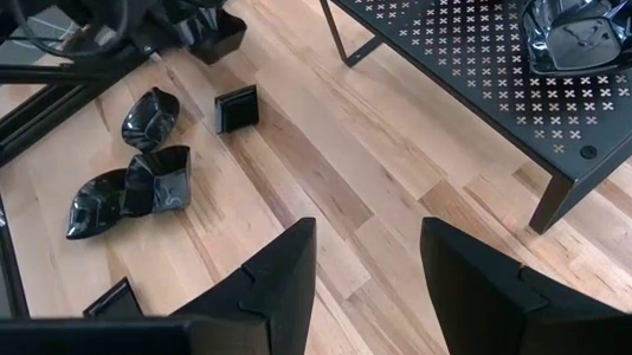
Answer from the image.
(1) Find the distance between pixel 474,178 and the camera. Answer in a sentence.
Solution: The range from the camera to pixel 474,178 is 39.8 centimeters.
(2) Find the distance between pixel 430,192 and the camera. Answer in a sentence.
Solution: The range from the camera to pixel 430,192 is 40.7 centimeters.
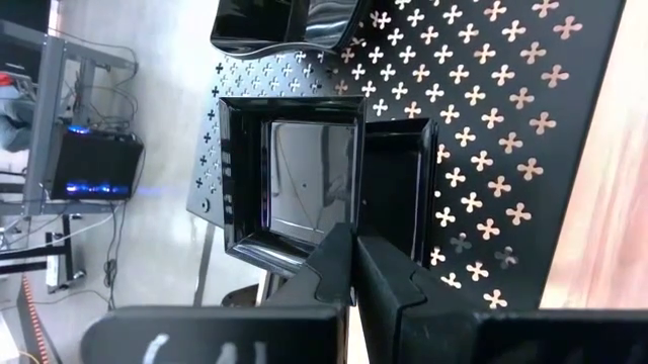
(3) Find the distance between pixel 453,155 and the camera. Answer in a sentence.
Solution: The range from the camera to pixel 453,155 is 12.8 centimeters.
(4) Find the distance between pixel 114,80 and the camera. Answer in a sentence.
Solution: The range from the camera to pixel 114,80 is 256.3 centimeters.
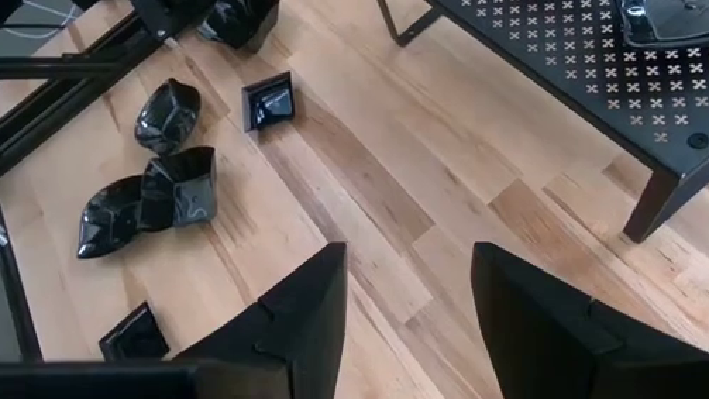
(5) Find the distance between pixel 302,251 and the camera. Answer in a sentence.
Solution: The range from the camera to pixel 302,251 is 44.7 centimeters.
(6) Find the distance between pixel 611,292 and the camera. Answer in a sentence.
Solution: The range from the camera to pixel 611,292 is 34.7 centimeters.
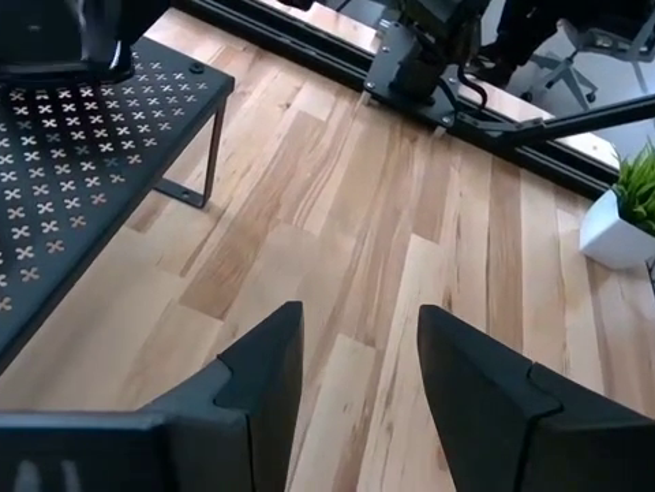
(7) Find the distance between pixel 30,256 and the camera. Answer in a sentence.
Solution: The range from the camera to pixel 30,256 is 18.6 centimeters.
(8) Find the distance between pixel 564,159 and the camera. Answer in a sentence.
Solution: The range from the camera to pixel 564,159 is 62.0 centimeters.
